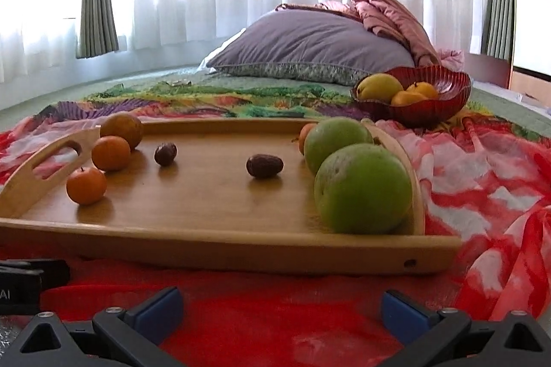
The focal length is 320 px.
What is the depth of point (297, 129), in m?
0.379
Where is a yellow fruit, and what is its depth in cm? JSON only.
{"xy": [381, 87], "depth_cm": 48.8}
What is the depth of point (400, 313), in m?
0.110
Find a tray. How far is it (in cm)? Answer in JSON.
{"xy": [197, 213], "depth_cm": 22.4}
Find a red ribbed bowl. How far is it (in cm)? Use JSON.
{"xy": [426, 116], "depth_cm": 43.8}
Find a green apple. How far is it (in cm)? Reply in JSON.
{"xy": [362, 190], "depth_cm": 16.6}
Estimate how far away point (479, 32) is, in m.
1.273
